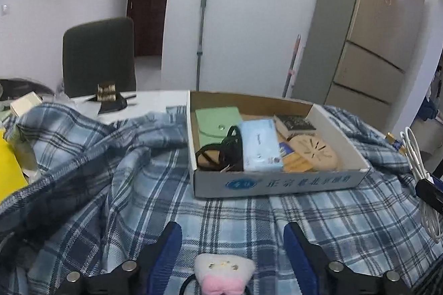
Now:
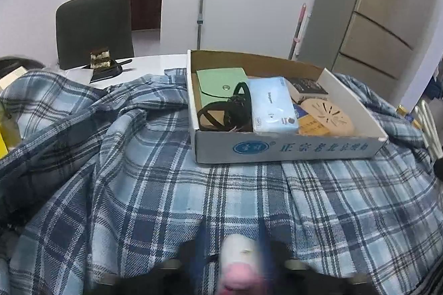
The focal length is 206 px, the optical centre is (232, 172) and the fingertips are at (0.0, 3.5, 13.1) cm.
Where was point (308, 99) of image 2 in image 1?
[296, 136]
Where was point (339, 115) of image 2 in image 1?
[325, 149]
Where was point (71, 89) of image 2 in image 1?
[83, 123]
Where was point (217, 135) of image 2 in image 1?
[211, 174]
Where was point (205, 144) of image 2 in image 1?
[202, 182]
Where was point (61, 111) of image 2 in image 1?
[75, 143]
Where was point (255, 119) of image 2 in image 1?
[245, 158]
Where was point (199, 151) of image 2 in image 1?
[197, 187]
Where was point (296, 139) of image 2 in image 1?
[281, 176]
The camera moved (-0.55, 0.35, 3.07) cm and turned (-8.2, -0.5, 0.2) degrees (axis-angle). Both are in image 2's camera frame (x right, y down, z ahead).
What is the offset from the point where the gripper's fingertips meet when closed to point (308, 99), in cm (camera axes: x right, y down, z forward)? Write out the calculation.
Same point in image 1: (296, 136)
Lens distortion: too large to triangulate
Depth ≈ 26.3 cm
Right of the camera ≈ 10.7 cm
Down from the camera ≈ -10.2 cm
Offset = (right, down, depth) − fingertips = (10.7, -10.2, 26.3) − (0.0, 3.5, 13.1) = (10.7, -13.7, 13.2) cm
Between the fingers? no
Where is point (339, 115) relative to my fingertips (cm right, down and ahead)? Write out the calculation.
Same point in image 1: (325, 149)
Lens distortion: too large to triangulate
Depth ≈ 25.4 cm
Right of the camera ≈ 15.0 cm
Down from the camera ≈ -8.1 cm
Offset = (right, down, depth) − fingertips = (15.0, -8.1, 25.4) − (0.0, 3.5, 13.1) = (15.0, -11.6, 12.3) cm
Between the fingers? no
